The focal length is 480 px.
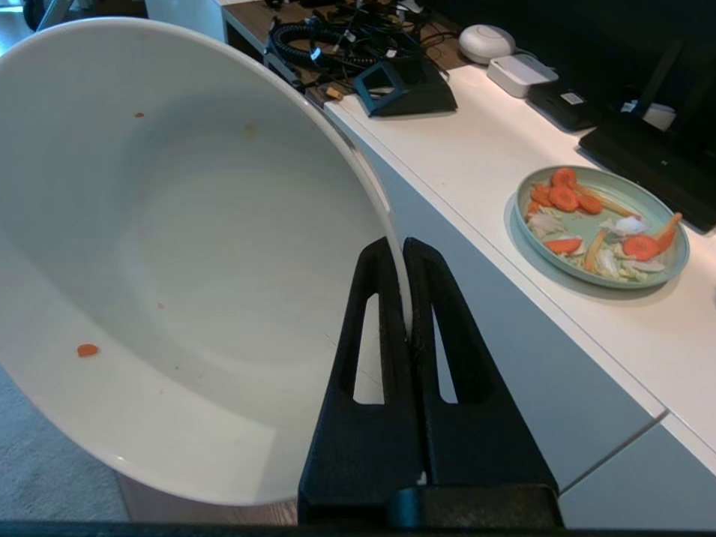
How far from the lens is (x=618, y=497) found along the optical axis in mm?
490

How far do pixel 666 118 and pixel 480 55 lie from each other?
0.308 meters

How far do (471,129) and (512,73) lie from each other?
0.559ft

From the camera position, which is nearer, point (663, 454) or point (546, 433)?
point (663, 454)

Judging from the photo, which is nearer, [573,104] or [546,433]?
[546,433]

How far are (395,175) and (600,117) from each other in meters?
0.350

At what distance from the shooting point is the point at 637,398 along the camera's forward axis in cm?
42.5

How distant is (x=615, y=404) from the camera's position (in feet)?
1.460

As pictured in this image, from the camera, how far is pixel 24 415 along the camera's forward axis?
0.782 m

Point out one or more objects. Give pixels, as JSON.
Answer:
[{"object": "bowl", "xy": [128, 245]}]

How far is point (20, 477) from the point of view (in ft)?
2.360

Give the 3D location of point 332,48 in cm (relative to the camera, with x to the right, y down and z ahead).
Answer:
(-4.3, -36.4, 80.0)

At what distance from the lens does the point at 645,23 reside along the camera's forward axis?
27.31 inches

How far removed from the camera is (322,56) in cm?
74.4

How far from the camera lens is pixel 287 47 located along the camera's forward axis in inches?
30.62

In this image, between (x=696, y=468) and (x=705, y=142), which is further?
(x=705, y=142)

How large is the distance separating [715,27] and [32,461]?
1.140 meters

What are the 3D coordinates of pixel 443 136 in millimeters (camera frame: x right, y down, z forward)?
(119, -184, 675)
